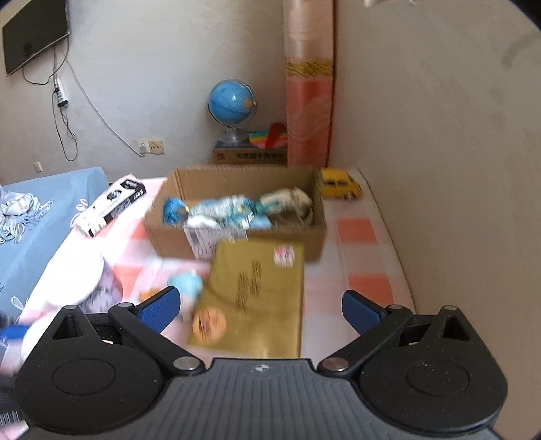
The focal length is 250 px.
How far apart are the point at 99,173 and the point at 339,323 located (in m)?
0.937

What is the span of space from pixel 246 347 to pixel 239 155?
0.963m

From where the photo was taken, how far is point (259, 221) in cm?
32.9

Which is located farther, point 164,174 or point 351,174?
point 164,174

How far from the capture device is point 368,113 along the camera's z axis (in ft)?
1.439

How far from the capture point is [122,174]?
141.2 cm

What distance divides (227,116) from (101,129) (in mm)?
846

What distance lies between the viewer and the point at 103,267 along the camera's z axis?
0.255 meters

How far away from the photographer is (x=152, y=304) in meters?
0.100

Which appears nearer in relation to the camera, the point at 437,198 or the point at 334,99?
the point at 437,198

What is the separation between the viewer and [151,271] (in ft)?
1.065

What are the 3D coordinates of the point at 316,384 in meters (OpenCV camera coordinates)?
(0.012, 0.034, 0.048)

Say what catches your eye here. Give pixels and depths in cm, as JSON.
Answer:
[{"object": "yellow toy car", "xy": [340, 184], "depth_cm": 41.3}, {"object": "tissue pack", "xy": [257, 291], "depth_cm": 22.4}, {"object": "plush toy", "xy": [188, 284], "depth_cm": 25.4}, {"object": "box", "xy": [169, 234], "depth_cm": 29.8}]

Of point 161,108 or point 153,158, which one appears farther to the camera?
point 153,158

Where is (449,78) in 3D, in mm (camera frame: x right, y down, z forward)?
(193, -160, 169)

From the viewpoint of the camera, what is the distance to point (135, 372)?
0.154 ft

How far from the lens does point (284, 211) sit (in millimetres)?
333

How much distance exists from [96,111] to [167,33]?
0.622 meters
